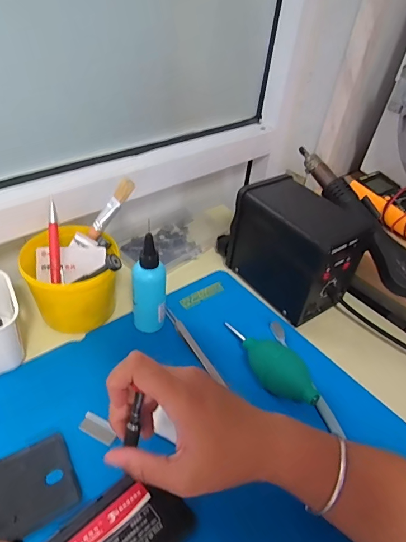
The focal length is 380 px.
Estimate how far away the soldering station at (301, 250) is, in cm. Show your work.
Edges: (236, 199), (358, 266)
Physical size ≈ 19.8 cm
Size in the image = √((358 − 236)² + (266 − 199)²) = 139 px
Depth = focal length × physical size / size in the image = 380 × 19.8 / 139 = 54.1 cm
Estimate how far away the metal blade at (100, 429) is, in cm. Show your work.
Edges: (82, 420), (116, 438)
Physical size ≈ 3.8 cm
Size in the image = √((116 − 82)² + (438 − 420)²) = 38 px
Depth = focal length × physical size / size in the image = 380 × 3.8 / 38 = 38.0 cm
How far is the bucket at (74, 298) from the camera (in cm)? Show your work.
Edges: (44, 230), (94, 329)
Physical size ≈ 13.5 cm
Size in the image = √((94 − 44)² + (329 − 230)²) = 111 px
Depth = focal length × physical size / size in the image = 380 × 13.5 / 111 = 46.2 cm
